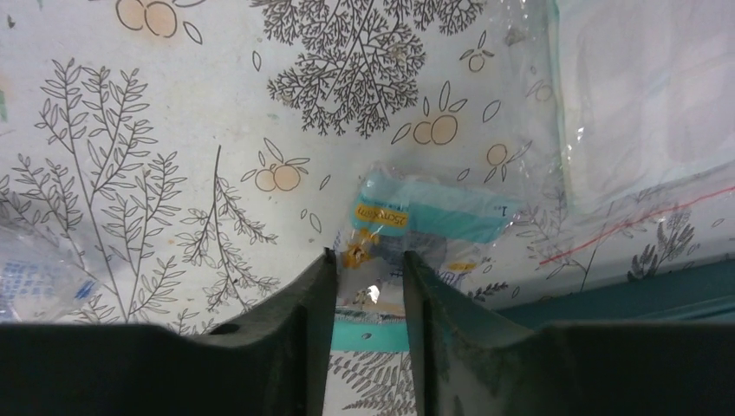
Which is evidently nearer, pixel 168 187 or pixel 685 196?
pixel 168 187

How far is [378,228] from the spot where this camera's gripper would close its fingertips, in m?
0.012

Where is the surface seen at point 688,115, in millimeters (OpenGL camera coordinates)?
(121, 37, -141)

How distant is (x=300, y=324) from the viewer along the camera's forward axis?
77 millimetres

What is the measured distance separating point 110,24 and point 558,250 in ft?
0.617

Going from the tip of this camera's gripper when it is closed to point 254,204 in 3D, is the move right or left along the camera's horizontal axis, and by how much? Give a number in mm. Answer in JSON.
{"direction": "left", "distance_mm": 43}

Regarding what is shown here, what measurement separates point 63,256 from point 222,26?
109 mm

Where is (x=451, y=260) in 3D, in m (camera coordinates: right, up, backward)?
(0.035, -0.021, -0.164)

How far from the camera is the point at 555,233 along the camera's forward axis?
165 mm

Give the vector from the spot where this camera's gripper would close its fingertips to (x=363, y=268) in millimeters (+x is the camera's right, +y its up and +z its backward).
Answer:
(-2, -6, -12)

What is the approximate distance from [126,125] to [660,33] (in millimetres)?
181

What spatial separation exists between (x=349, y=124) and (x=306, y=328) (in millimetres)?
78

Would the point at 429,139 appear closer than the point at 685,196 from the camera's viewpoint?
Yes

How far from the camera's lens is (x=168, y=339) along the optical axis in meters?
0.033

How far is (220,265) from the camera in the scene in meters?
0.154

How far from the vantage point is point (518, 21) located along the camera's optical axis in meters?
0.120

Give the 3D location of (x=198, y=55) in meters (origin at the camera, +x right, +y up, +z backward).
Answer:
(-0.053, 0.048, -0.115)

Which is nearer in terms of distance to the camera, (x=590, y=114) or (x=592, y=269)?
(x=590, y=114)

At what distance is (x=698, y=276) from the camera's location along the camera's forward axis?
0.179m

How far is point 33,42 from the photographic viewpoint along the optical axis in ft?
0.357

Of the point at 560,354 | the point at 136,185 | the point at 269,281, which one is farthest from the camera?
the point at 269,281

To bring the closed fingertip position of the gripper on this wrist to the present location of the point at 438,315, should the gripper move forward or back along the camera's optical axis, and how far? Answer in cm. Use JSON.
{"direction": "back", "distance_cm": 6.6}

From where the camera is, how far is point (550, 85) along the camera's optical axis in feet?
0.433

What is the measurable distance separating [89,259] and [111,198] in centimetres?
3.1

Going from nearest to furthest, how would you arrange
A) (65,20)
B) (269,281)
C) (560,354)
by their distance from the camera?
(560,354)
(65,20)
(269,281)

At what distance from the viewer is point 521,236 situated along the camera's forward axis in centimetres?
16.3
